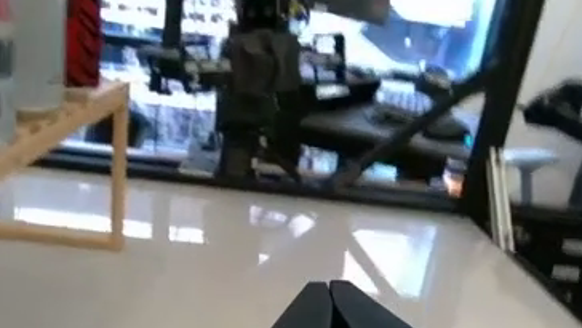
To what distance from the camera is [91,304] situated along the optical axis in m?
0.41

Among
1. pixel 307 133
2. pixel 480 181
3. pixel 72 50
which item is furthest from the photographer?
pixel 307 133

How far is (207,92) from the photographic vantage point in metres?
0.58

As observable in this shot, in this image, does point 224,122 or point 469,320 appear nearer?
point 469,320

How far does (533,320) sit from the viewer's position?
50.3cm

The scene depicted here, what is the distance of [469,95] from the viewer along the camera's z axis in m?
0.75

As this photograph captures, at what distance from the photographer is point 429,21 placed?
3007 millimetres

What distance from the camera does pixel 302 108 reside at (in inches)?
42.58

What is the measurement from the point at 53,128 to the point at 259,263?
11.31 inches

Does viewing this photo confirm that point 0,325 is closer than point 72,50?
No

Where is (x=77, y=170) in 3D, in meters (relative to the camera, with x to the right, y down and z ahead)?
(-0.308, 0.010, 0.739)

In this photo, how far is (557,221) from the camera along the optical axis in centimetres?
80.4

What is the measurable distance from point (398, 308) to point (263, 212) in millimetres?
250

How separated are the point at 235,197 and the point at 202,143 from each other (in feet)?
0.59

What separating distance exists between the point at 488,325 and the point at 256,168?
414mm

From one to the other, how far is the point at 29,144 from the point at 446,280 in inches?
17.58

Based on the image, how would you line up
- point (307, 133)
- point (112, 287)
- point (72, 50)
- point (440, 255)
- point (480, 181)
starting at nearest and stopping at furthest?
point (72, 50), point (112, 287), point (440, 255), point (480, 181), point (307, 133)

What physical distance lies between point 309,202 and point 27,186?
377 mm

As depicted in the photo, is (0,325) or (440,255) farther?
(440,255)

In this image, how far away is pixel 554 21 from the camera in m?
3.21

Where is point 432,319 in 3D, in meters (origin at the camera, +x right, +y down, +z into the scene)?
(0.132, 0.146, 0.477)

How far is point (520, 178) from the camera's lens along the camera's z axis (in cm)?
196.1

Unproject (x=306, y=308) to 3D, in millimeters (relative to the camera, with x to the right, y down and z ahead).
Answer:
(3, 25, 88)
